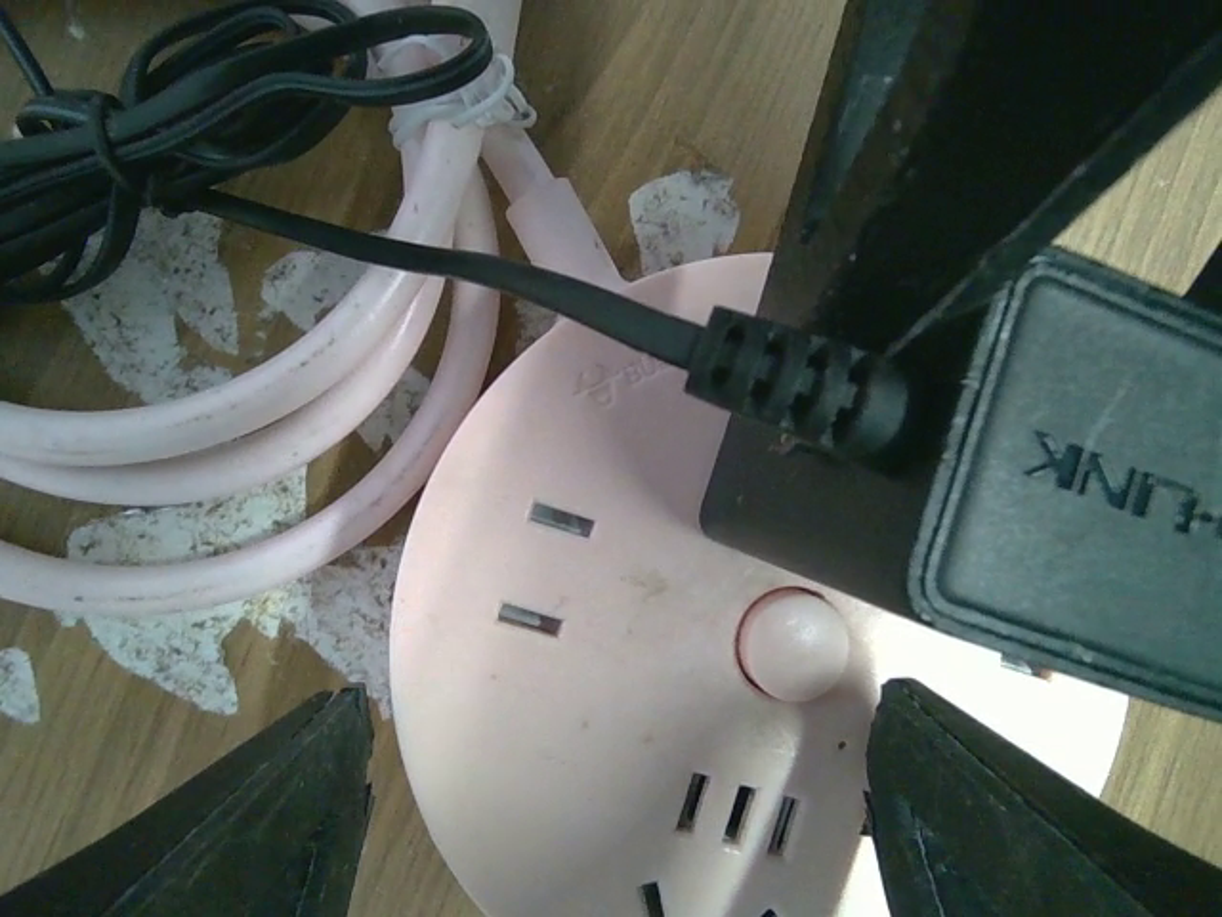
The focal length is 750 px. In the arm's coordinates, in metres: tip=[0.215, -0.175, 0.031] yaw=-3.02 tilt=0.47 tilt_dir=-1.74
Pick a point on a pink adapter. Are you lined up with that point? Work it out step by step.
Pink adapter: at (634, 705)
Going straight down, the gripper lands at: (614, 735)
Error right in the picture: about 0.003 m
Error up in the picture: about 0.005 m
Picture right, in the arm's axes = (cos(yaw), sin(yaw)) = (cos(-3.02), sin(-3.02)) = (-0.993, -0.121)
Picture up, in the arm's axes = (-sin(yaw), cos(yaw)) = (0.121, -0.993)
Move = error right * picture right + error up * picture up = 0.003 * (-0.993, -0.121) + 0.005 * (0.121, -0.993) = (-0.002, -0.005) m
Goal = tip + move = (0.215, -0.175) + (-0.002, -0.005) = (0.213, -0.180) m
Length of the move = sqrt((-0.002)^2 + (-0.005)^2) = 0.005 m
Lined up (within 0.02 m)? 0.005 < 0.02, so yes
